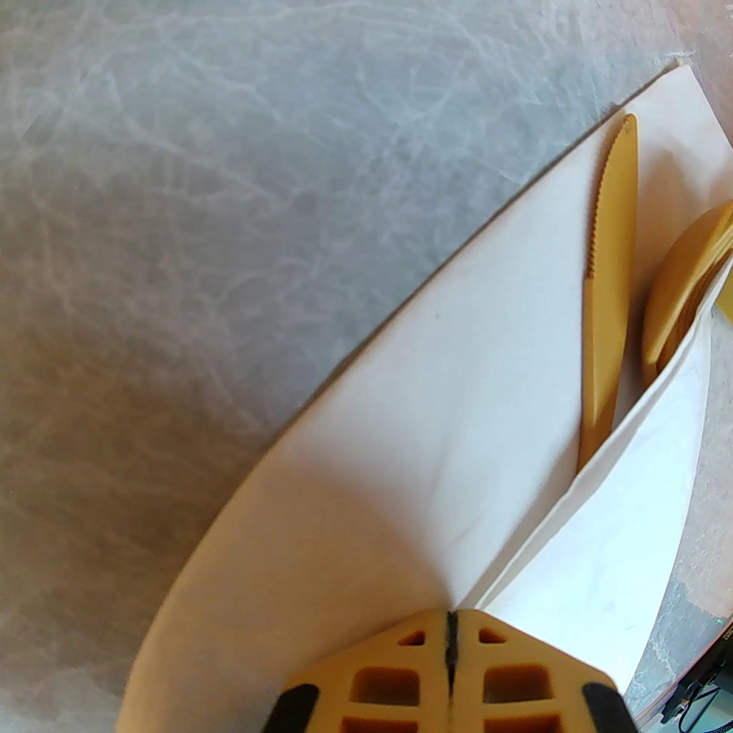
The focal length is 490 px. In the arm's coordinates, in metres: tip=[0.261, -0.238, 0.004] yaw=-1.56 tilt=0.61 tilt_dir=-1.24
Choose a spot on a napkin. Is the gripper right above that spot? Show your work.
Napkin: at (423, 484)
Going straight down, the gripper lands at: (410, 603)
Offset right in the picture ≈ -0.001 m
Offset up in the picture ≈ 0.031 m
Picture right, in the arm's axes = (cos(yaw), sin(yaw)) = (cos(-1.56), sin(-1.56)) = (0.011, -1.000)
Picture up, in the arm's axes = (-sin(yaw), cos(yaw)) = (1.000, 0.011)
Move = offset right · picture right + offset up · picture up = -0.001 · (0.011, -1.000) + 0.031 · (1.000, 0.011) = (0.031, 0.001) m
Target = tip + move = (0.261, -0.238) + (0.031, 0.001) = (0.292, -0.237) m
Length of the move = √(0.031² + 0.001²) = 0.031 m
Lined up (within 0.02 m)? 0.031 ≥ 0.02, so no
